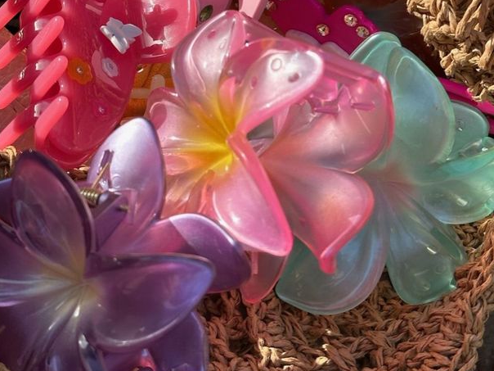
Input: If I'm looking through this camera, how far away is the hot pink hair clip seen at 78,22? Reply in plain English.
Output: Looks like 16.2 in.
Input: Straight-line distance, the hot pink hair clip seen at 78,22 to the purple flower hair clip seen at 92,283? Reply in plain English.
Output: Around 4.0 in, point to point.
Input: What's the depth to the pink plumeria flower hair clip seen at 270,142? Reply in plain English.
Output: I'd say 14.9 in.
Input: If I drew a straight line from the pink plumeria flower hair clip seen at 270,142 to point 32,236, how long would it be? Reply in plain English.
Output: approx 3.0 in
Input: How far off is point 139,273 from point 2,303? Reply in plain English.
Output: ~1.6 in
Input: Give me the difference in range between point 464,353 and point 139,273, the first being farther. Reply in plain English.
Output: I'd say 2.3 in.
Input: depth from camera for the purple flower hair clip seen at 92,283
Reply in plain English.
Output: 13.6 in from the camera.
